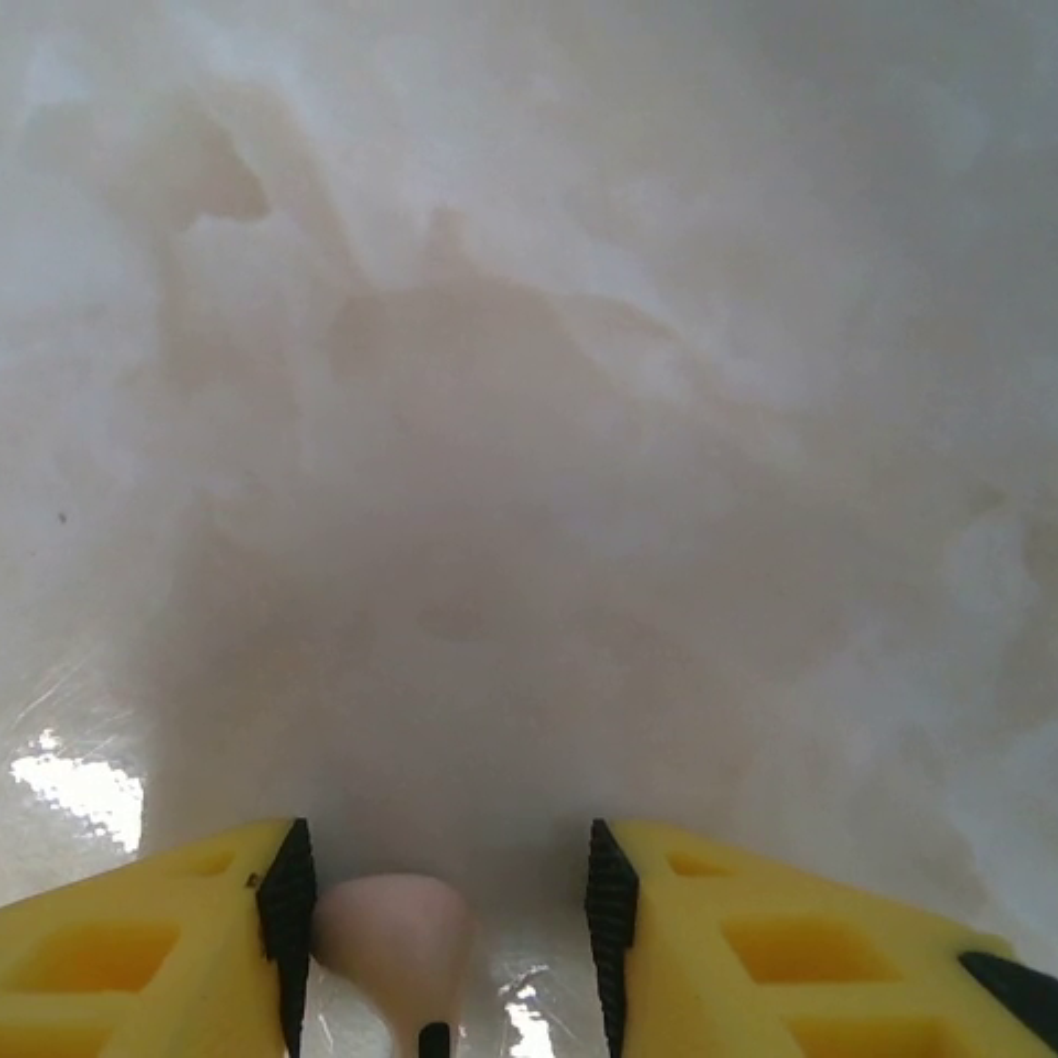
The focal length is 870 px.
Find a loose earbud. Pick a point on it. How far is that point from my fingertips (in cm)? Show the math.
Where the fingertips would meet: pixel (453, 865), depth ≈ 9.3 cm
Loose earbud: pixel (389, 922), depth ≈ 8.6 cm
Forward = object depth - fingertip depth = 8.6 - 9.3 = -0.7 cm
Right of the fingertips ≈ -0.6 cm
Down from the fingertips ≈ 0.3 cm
Distance = √(forward² + right² + down²) = √((-0.7)² + (-0.6)² + 0.3²) = 1.0 cm
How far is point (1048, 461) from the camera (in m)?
0.09
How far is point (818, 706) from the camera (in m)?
0.09
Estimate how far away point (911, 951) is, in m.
0.06
